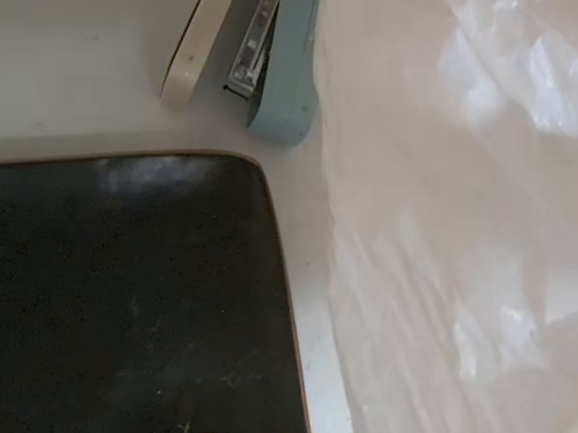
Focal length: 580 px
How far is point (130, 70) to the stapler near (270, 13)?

7.0 cm

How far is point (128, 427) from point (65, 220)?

8.2 cm

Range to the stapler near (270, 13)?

30.1 cm

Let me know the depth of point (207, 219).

28.4 cm

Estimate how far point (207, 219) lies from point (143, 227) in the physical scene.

2.5 cm

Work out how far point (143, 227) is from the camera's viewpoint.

27.8 cm

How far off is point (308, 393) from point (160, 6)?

19.5 cm

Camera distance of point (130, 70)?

31.1 cm

